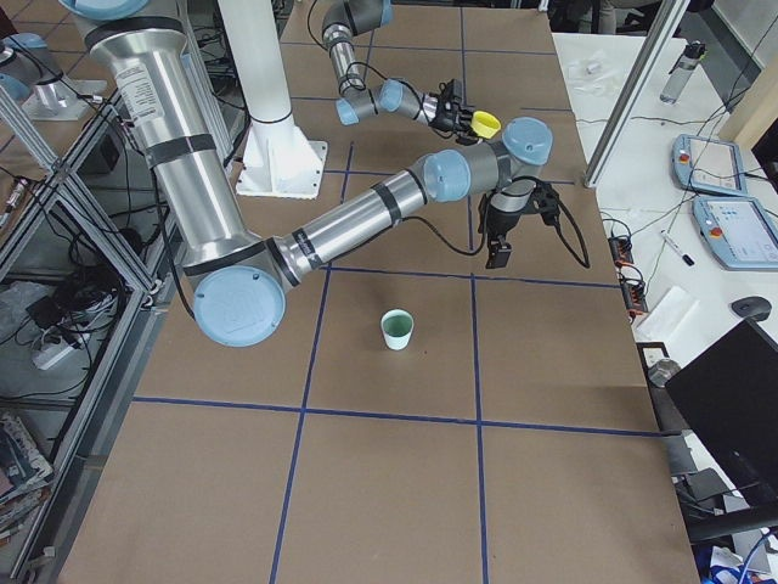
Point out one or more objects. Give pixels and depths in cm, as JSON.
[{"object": "orange black power strip", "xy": [630, 281], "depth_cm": 130.6}, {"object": "stack of magazines", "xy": [26, 472], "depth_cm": 152.0}, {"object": "black computer mouse", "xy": [759, 308], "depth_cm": 127.6}, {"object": "black monitor", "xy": [727, 392], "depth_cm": 82.6}, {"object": "white pedestal column", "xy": [277, 158], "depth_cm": 136.9}, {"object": "aluminium frame post", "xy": [667, 18], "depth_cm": 101.6}]
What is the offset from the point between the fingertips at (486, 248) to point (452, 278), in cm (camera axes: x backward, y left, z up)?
-27.4, 3.3, -5.8
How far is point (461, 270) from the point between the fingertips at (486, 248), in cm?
29.7
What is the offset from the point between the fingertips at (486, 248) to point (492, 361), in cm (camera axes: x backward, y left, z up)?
-13.2, -4.4, -26.4
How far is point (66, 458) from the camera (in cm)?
167.2
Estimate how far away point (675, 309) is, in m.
1.28
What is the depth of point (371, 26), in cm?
147.1
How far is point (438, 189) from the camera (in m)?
0.69
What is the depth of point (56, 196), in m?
1.54
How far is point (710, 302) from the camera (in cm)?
131.0
